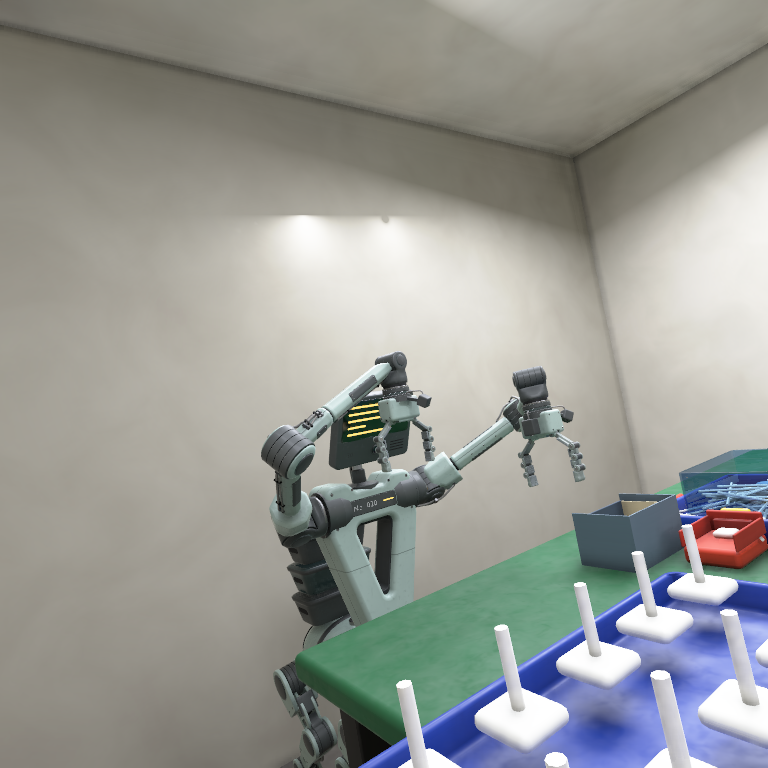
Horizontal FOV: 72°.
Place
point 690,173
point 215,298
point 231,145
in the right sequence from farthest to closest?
point 690,173 > point 231,145 > point 215,298

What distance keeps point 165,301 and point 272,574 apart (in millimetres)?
1079

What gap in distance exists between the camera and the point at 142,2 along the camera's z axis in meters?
1.749

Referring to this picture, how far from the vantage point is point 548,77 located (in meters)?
2.582

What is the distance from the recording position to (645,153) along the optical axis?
3163 millimetres

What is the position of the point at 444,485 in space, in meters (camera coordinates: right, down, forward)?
(0.174, 0.293, 1.515)

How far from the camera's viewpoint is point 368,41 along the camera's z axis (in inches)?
83.32

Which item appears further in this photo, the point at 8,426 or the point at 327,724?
the point at 8,426

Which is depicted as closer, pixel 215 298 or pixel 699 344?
pixel 215 298

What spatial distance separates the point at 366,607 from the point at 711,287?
8.915 ft

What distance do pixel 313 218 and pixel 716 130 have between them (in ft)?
7.457

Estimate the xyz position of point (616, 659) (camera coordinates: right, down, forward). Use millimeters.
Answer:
(259, 307, 585)

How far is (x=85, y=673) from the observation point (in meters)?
1.596

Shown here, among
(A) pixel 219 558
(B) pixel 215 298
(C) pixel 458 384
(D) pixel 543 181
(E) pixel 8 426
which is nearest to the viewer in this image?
(E) pixel 8 426

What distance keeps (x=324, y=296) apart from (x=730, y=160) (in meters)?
2.324

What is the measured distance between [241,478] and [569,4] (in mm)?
2275

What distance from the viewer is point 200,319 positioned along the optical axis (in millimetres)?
1960

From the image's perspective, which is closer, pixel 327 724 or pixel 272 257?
pixel 327 724

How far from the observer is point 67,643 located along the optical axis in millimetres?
1583

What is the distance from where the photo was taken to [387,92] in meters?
2.471

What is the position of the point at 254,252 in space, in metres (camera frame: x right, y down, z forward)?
(-0.524, -0.532, 2.126)

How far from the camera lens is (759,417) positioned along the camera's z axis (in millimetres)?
2830

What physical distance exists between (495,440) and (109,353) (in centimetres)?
129.9
